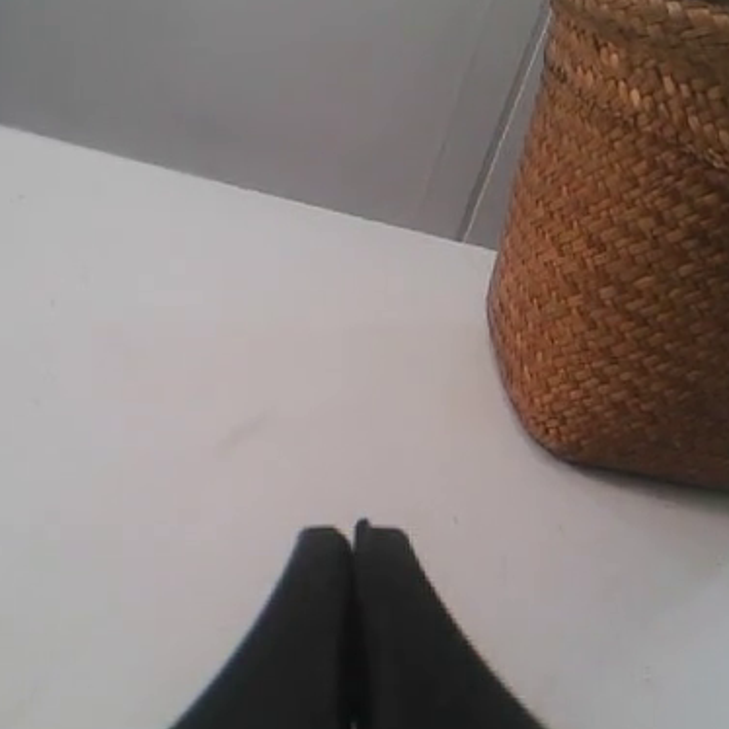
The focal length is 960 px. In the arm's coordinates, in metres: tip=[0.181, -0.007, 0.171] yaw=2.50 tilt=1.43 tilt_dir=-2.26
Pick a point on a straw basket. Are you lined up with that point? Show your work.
Straw basket: at (702, 248)
Going straight down, the gripper lands: below the picture
Offset right in the picture: about 0.173 m
Offset up in the picture: about 0.296 m
Picture right, in the arm's axes = (cos(yaw), sin(yaw)) = (cos(2.50), sin(2.50)) = (-0.801, 0.598)
Picture up, in the arm's axes = (-sin(yaw), cos(yaw)) = (-0.598, -0.801)
Move = offset right * picture right + offset up * picture up = 0.173 * (-0.801, 0.598) + 0.296 * (-0.598, -0.801) = (-0.316, -0.134) m
New position = tip + move = (0.181, -0.007) + (-0.316, -0.134) = (-0.135, -0.141) m
Length of the move = sqrt((-0.316)^2 + (-0.134)^2) = 0.343 m
Lined up (within 0.02 m)? 0.343 >= 0.02, so no
